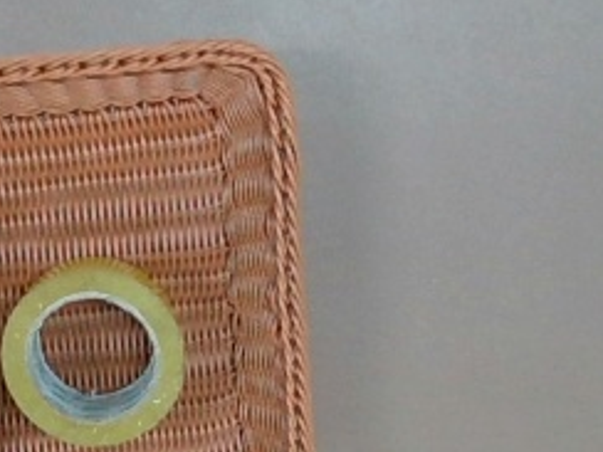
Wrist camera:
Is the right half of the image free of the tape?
Yes.
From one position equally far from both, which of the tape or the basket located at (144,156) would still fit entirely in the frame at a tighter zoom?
The tape.
